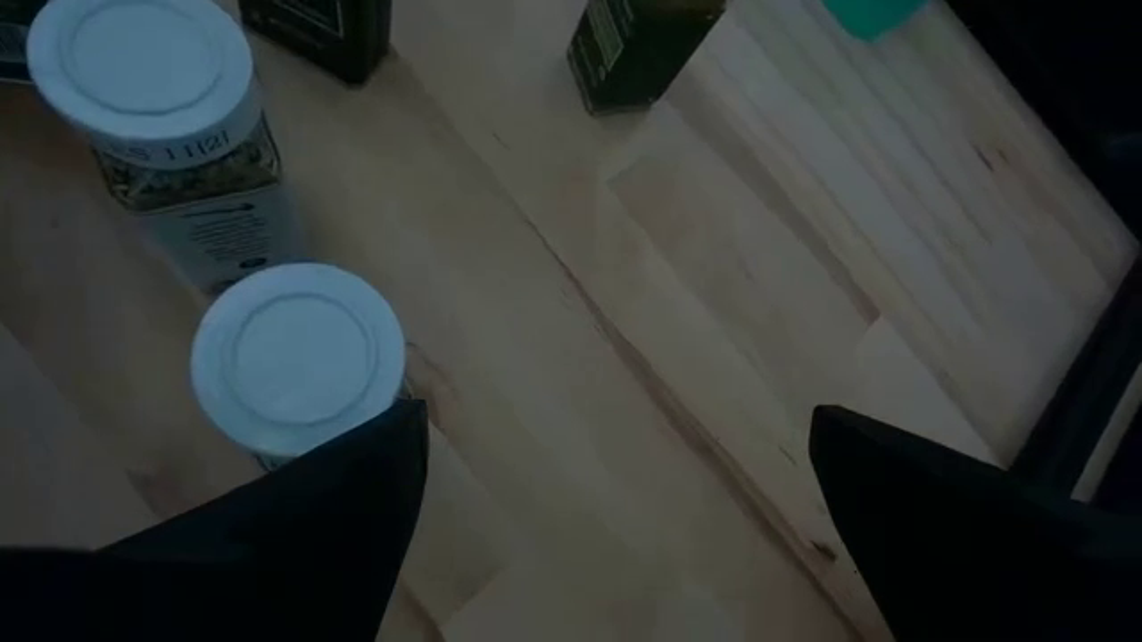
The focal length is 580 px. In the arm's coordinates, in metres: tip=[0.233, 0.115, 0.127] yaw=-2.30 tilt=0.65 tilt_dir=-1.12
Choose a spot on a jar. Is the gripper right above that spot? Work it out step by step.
Jar: at (140, 65)
Going straight down, the gripper lands at: (503, 444)
Offset right in the picture ≈ -0.107 m
Offset up in the picture ≈ 0.083 m
Picture right, in the arm's axes = (cos(yaw), sin(yaw)) = (cos(-2.30), sin(-2.30)) = (-0.666, -0.746)
Picture up, in the arm's axes = (-sin(yaw), cos(yaw)) = (0.746, -0.666)
Move = offset right * picture right + offset up * picture up = -0.107 * (-0.666, -0.746) + 0.083 * (0.746, -0.666) = (0.133, 0.025) m
Goal = tip + move = (0.233, 0.115) + (0.133, 0.025) = (0.366, 0.140) m
Distance to move = sqrt(0.133^2 + 0.025^2) = 0.135 m
Lined up (within 0.02 m)? 0.135 >= 0.02, so no
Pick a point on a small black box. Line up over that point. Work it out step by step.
Small black box: at (331, 29)
Going straight down, the gripper lands at: (503, 444)
Offset right in the picture ≈ -0.081 m
Offset up in the picture ≈ 0.165 m
Picture right, in the arm's axes = (cos(yaw), sin(yaw)) = (cos(-2.30), sin(-2.30)) = (-0.666, -0.746)
Picture up, in the arm's axes = (-sin(yaw), cos(yaw)) = (0.746, -0.666)
Move = offset right * picture right + offset up * picture up = -0.081 * (-0.666, -0.746) + 0.165 * (0.746, -0.666) = (0.177, -0.049) m
Goal = tip + move = (0.233, 0.115) + (0.177, -0.049) = (0.410, 0.066) m
Distance to move = sqrt(0.177^2 + (-0.049)^2) = 0.184 m
Already lined up (within 0.02 m)? 0.184 >= 0.02, so no
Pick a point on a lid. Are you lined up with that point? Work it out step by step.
Lid: at (298, 339)
Going straight down, the gripper lands at: (503, 444)
Offset right in the picture ≈ -0.065 m
Offset up in the picture ≈ 0.019 m
Picture right, in the arm's axes = (cos(yaw), sin(yaw)) = (cos(-2.30), sin(-2.30)) = (-0.666, -0.746)
Picture up, in the arm's axes = (-sin(yaw), cos(yaw)) = (0.746, -0.666)
Move = offset right * picture right + offset up * picture up = -0.065 * (-0.666, -0.746) + 0.019 * (0.746, -0.666) = (0.057, 0.036) m
Goal = tip + move = (0.233, 0.115) + (0.057, 0.036) = (0.290, 0.151) m
Distance to move = sqrt(0.057^2 + 0.036^2) = 0.067 m
Lined up (within 0.02 m)? 0.067 >= 0.02, so no
